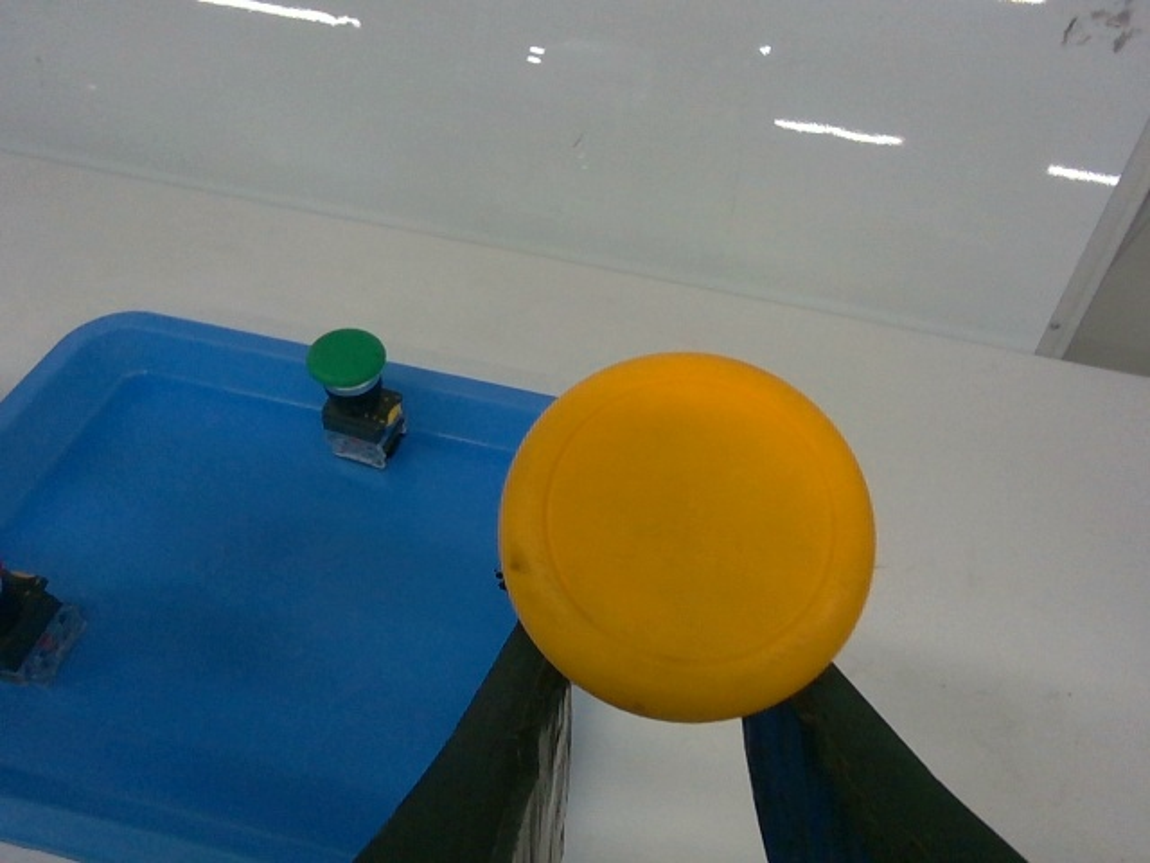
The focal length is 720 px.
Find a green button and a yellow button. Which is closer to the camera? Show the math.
Green button: pixel (345, 358), depth ≈ 34.6 cm
Yellow button: pixel (689, 522), depth ≈ 6.9 cm
Comparison: 6.9 < 34.6
Closer: yellow button
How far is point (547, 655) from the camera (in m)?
0.069
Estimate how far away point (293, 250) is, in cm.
51.5
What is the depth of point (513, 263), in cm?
52.5
